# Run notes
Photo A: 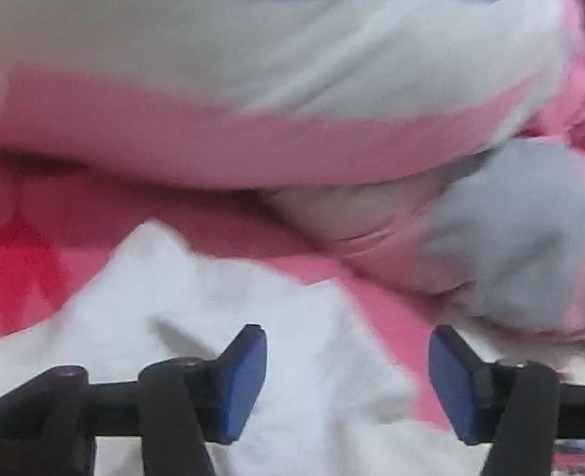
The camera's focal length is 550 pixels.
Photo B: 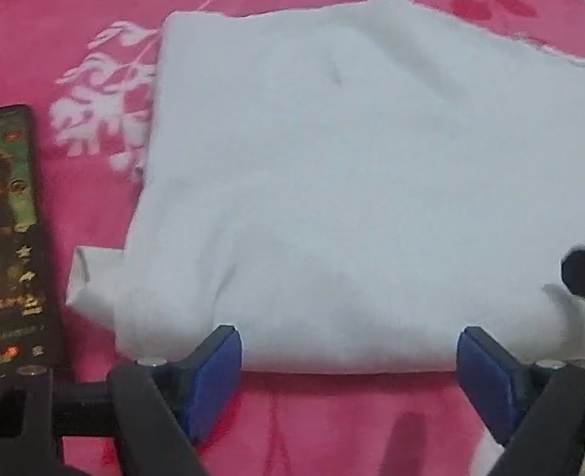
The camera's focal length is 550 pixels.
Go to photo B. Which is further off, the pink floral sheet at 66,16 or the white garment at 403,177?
pink floral sheet
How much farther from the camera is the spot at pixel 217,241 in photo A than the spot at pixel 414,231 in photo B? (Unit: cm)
11.5
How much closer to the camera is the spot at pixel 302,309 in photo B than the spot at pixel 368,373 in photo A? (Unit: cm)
9.4
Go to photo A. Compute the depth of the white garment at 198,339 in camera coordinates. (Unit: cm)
23.2
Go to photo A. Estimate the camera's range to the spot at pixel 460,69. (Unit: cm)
30.5
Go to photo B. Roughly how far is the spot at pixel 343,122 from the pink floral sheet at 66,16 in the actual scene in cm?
23.5
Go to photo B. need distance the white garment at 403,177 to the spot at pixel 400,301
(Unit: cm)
8.1
